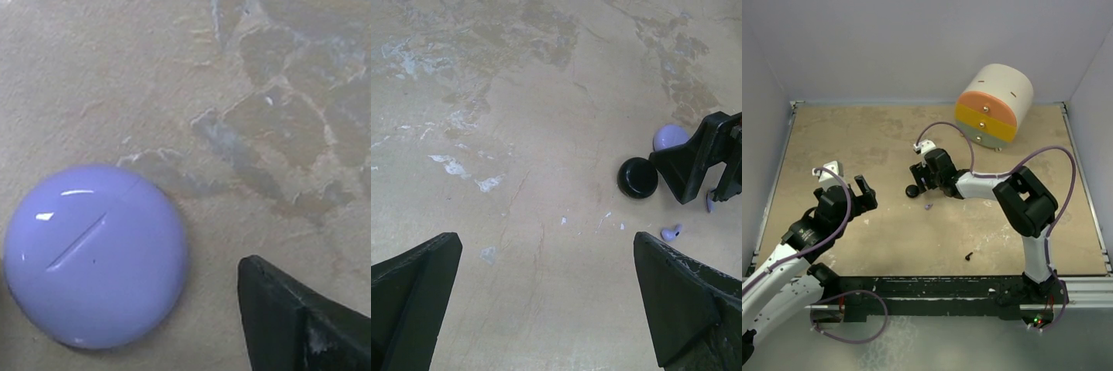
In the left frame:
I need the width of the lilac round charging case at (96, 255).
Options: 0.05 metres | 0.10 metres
0.05 metres
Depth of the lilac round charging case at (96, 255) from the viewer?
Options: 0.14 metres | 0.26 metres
0.14 metres
